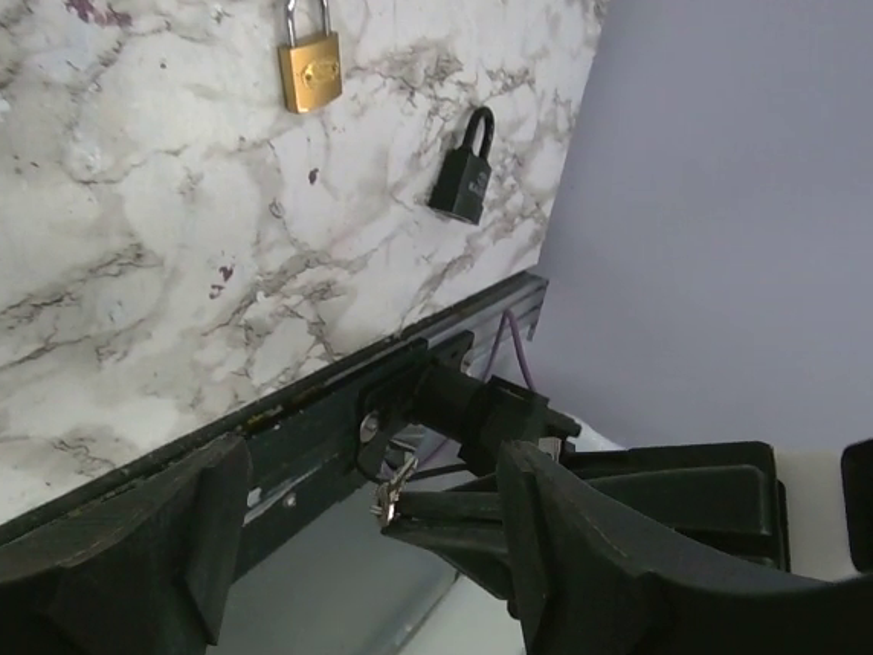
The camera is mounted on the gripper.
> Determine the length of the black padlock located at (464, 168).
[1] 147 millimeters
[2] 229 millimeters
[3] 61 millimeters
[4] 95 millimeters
[4]
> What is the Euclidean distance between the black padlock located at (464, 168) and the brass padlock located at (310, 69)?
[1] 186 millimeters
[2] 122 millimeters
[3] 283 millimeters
[1]
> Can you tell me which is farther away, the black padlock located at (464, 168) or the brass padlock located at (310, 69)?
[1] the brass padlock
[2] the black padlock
[2]
